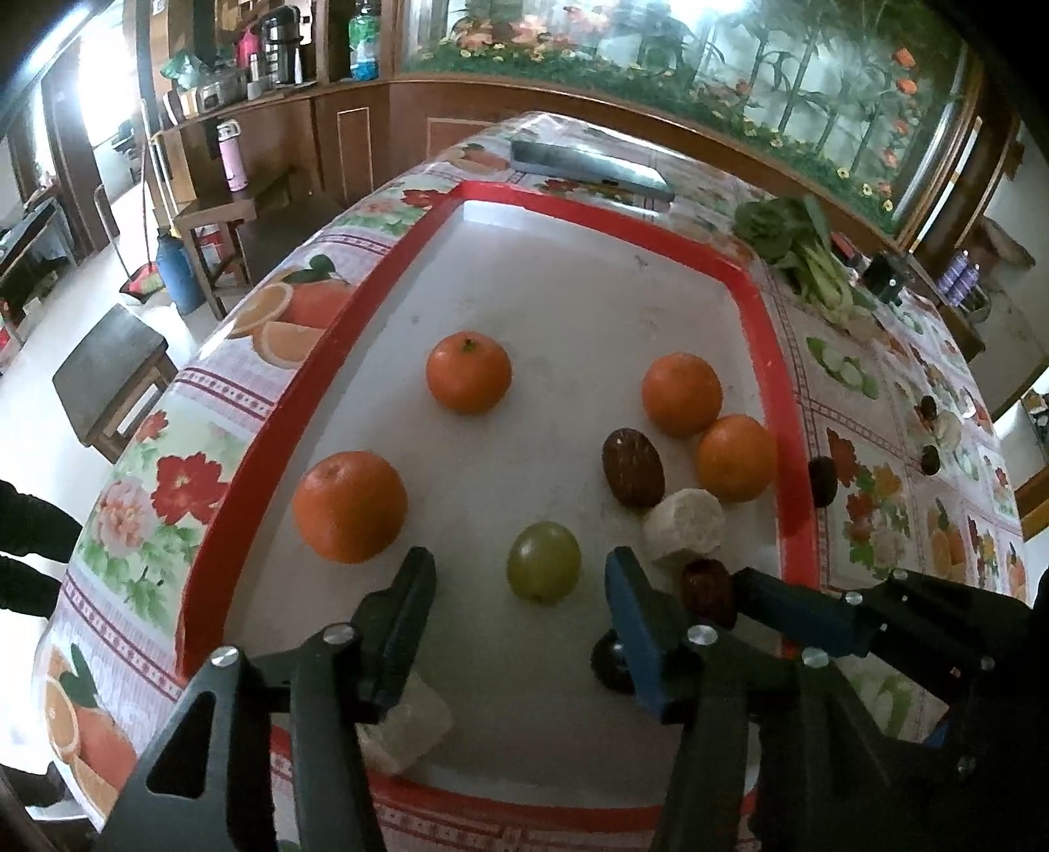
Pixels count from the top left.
Q: what depth is the green fruit at (544, 560) at
A: 117 millimeters
Q: what depth is the red-rimmed white tray at
A: 212 millimeters
Q: what depth is the small dark round fruit at (821, 468) at
A: 163 millimeters
